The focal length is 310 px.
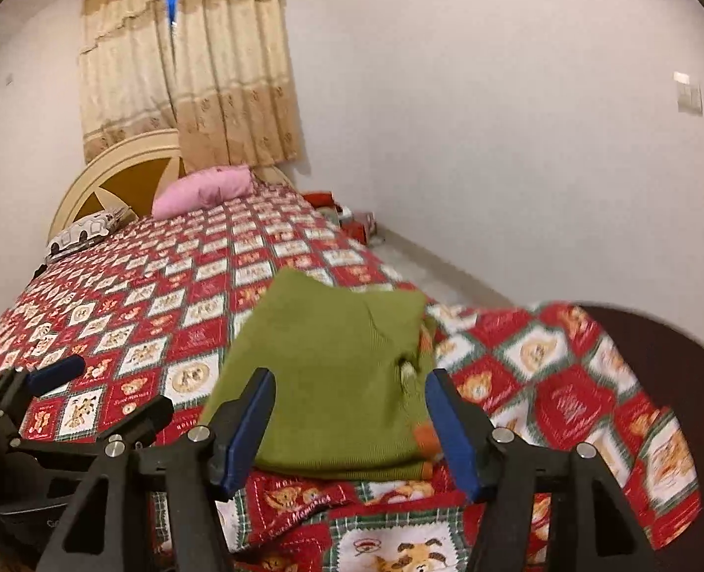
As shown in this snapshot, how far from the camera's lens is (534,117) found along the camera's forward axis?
80.9 centimetres

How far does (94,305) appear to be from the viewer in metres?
0.559

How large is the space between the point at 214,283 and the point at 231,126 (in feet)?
5.036

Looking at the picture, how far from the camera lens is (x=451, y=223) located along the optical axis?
4.895 ft

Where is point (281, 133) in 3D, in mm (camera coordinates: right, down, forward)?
(-456, -1004, 1786)

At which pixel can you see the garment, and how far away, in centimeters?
(341, 380), 24.4 centimeters

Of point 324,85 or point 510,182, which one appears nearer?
point 510,182

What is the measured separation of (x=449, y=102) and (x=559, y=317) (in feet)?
4.041

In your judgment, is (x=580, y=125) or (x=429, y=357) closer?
(x=429, y=357)

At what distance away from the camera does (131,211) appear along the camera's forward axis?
1.574 m

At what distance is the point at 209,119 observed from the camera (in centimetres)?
155.5

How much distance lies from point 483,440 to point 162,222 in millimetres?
1591

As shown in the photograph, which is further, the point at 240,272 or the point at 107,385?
the point at 240,272

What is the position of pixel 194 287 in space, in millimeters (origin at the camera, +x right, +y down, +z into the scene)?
(-326, 1, 574)

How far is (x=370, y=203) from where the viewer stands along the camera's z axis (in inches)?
89.34

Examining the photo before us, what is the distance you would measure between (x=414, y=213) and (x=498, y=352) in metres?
1.593

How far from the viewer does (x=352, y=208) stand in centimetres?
223.6

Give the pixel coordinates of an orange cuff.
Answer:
(427, 435)

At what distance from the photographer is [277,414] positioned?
0.226 metres
